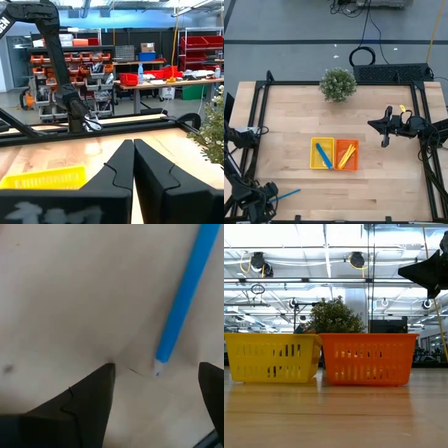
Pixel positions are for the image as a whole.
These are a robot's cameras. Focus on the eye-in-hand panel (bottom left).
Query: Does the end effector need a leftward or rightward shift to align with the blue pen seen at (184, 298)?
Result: right
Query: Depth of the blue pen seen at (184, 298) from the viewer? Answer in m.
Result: approximately 0.104 m
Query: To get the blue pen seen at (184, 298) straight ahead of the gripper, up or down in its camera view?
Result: up
